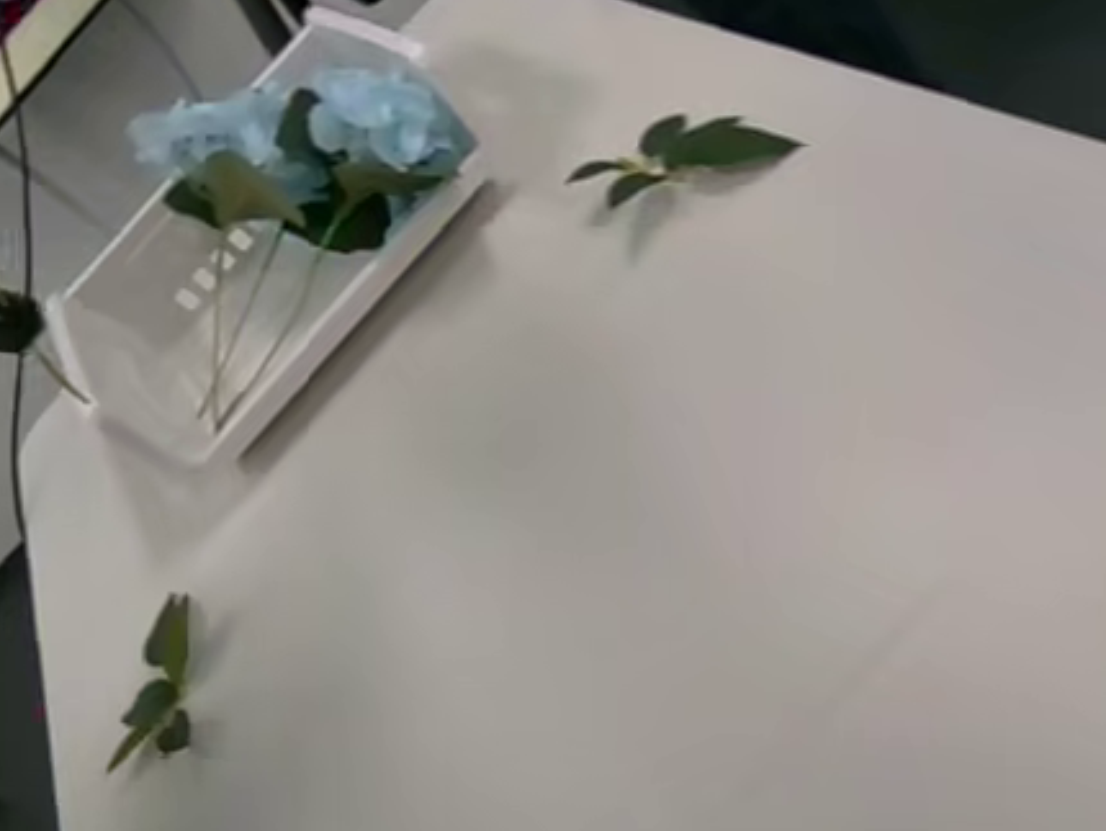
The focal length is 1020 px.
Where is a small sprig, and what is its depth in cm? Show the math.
Pixel: (667, 150)
Edge pixels: (569, 181), (760, 129)
Apparent size = √((760 - 569)² + (181 - 129)²) = 198 px
Real size ≈ 13.1 cm
Depth = focal length · real size / apparent size = 1020 · 13.1 / 198 = 67.5 cm
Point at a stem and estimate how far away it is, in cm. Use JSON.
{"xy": [212, 397], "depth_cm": 86.1}
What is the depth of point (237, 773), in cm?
60.8
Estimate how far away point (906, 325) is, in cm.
50.6
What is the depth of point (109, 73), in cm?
210.9
